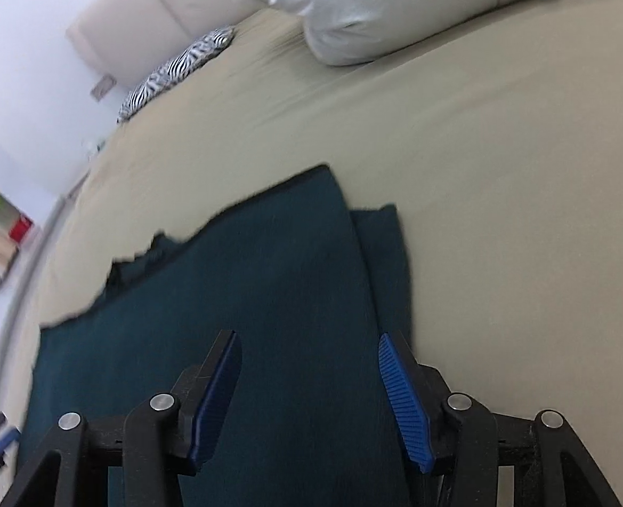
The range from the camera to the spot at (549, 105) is ten inches.
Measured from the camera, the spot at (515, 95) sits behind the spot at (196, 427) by eight inches.
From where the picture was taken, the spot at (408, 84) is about fifteen inches away.
